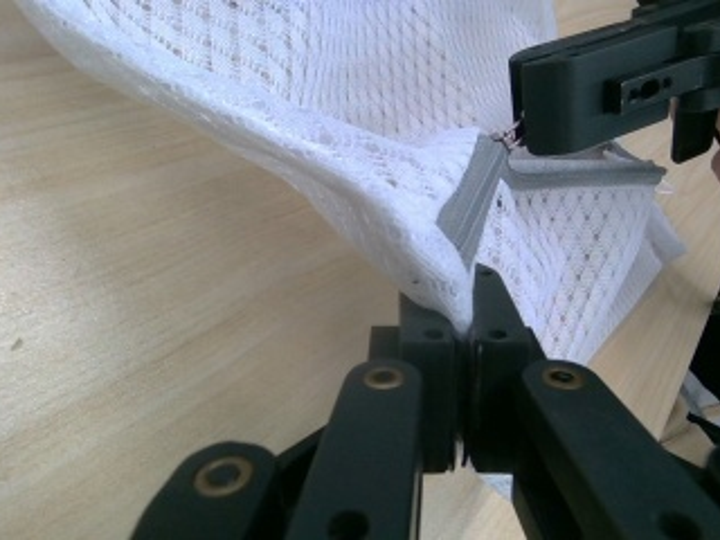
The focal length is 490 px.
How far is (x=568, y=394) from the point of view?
6.5 centimetres

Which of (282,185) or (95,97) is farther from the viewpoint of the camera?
(282,185)

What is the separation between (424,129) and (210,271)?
0.101 meters

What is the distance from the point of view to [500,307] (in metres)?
0.088

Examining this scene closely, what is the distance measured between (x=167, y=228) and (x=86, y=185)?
20mm

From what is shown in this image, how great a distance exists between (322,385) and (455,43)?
16.0 cm

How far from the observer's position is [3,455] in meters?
0.098

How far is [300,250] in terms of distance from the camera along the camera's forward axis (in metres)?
0.147

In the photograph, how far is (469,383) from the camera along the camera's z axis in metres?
0.081

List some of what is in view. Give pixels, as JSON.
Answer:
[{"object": "zipper", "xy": [552, 172]}]

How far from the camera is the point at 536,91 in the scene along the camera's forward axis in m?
0.117

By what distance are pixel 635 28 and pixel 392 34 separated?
0.096 meters

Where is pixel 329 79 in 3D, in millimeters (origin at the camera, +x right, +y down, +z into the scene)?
(-10, -64, 167)

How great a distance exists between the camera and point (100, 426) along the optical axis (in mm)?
107

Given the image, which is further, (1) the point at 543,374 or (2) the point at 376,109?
(2) the point at 376,109

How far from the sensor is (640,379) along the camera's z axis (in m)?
0.236

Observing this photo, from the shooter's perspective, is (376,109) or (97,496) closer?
(97,496)

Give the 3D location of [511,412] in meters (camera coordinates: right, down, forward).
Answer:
(0.025, 0.023, 0.077)
